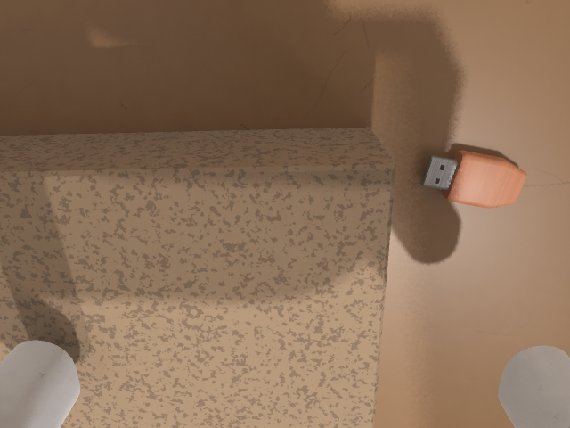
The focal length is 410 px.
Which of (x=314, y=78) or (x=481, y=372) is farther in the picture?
(x=481, y=372)

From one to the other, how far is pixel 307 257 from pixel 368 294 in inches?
0.61

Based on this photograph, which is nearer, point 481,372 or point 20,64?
point 20,64

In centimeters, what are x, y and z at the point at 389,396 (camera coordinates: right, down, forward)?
(3.6, 6.3, 14.2)

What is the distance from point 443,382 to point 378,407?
0.079 feet

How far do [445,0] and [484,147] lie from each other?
3.7cm

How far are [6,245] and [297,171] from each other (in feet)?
0.201

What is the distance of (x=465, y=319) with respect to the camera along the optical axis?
0.128 m

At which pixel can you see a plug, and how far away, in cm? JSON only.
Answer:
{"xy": [475, 179], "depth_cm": 10.4}

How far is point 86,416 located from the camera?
10.4 cm

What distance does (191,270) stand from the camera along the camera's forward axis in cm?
8.5

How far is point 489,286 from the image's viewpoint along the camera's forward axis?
4.84 inches

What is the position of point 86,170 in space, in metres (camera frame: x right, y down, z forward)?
(-0.037, -0.008, 0.078)

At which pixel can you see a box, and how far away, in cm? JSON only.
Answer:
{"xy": [201, 272], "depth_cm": 8.6}

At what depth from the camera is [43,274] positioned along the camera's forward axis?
87 millimetres

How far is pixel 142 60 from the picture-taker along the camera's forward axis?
0.100 m

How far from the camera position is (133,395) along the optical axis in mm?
101

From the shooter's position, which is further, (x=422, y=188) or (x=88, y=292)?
(x=422, y=188)

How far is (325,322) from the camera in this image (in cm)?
9.0
